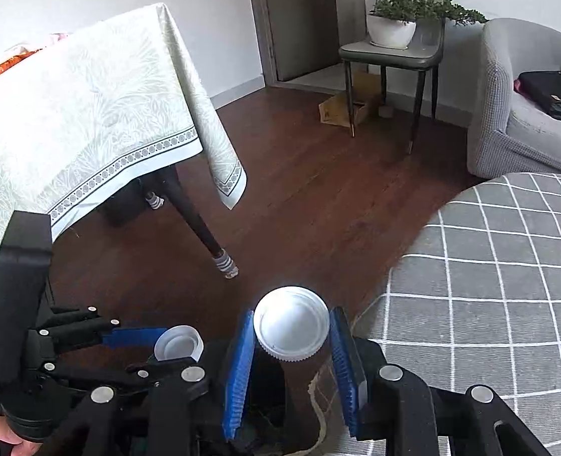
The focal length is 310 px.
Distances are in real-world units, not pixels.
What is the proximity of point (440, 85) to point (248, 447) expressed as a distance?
5.492ft

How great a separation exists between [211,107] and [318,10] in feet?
7.507

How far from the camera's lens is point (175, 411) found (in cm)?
6.5

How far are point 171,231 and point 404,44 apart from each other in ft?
4.052

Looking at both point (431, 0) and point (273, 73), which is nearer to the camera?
point (431, 0)

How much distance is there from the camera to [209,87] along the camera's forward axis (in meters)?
1.863

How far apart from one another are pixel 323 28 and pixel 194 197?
6.587 feet

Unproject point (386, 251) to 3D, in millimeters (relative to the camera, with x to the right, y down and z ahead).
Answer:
(309, 66, 860)

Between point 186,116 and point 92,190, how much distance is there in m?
0.202

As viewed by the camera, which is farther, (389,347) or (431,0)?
(431,0)

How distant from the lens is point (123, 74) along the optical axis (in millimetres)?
393

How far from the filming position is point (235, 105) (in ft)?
6.438

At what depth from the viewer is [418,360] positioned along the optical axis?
5.53 inches

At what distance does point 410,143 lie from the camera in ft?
3.905

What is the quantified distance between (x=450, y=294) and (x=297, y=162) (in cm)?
116.2

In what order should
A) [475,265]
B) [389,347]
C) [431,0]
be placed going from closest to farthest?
[389,347], [475,265], [431,0]

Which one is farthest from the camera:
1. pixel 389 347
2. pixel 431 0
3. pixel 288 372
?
pixel 431 0

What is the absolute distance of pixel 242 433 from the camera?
512 millimetres

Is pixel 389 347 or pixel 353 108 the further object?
pixel 353 108

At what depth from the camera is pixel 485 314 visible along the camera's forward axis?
151mm

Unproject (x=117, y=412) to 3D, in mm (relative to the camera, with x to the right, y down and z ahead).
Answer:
(-44, 49, 63)

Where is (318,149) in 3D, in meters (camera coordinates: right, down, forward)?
(0.168, -0.348, 1.336)

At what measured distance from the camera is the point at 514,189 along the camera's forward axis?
22.5 cm
